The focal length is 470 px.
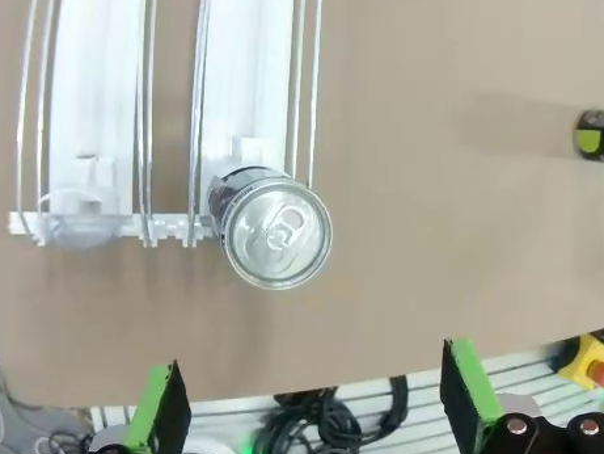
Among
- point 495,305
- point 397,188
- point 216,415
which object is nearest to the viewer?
point 397,188

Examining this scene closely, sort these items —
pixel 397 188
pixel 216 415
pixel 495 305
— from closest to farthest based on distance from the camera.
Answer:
1. pixel 397 188
2. pixel 495 305
3. pixel 216 415

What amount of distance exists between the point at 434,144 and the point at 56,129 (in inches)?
12.30

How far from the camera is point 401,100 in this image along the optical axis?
1.272 feet

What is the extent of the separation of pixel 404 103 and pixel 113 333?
312 mm

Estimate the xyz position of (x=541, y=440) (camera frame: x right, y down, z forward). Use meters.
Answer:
(0.057, 0.050, 0.094)

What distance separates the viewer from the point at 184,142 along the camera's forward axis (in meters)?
0.348

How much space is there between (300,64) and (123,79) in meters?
0.138

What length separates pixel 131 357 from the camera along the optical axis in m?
0.371

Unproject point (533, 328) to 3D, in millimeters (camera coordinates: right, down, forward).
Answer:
(257, 112, 474)

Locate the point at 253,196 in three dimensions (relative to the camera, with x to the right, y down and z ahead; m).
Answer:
(-0.023, -0.015, 0.225)

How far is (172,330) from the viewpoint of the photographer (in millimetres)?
376

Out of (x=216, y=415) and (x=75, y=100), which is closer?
(x=75, y=100)

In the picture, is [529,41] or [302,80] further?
[529,41]

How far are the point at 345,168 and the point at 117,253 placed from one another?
7.74 inches

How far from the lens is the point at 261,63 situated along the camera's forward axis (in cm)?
34.9

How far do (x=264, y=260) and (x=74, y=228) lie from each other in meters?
0.185

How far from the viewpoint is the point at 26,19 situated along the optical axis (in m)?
0.299

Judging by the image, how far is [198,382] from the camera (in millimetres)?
390

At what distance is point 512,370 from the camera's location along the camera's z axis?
2.162 ft

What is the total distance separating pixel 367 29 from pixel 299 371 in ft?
0.993

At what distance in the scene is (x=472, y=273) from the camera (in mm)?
438

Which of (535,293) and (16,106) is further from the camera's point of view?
(535,293)
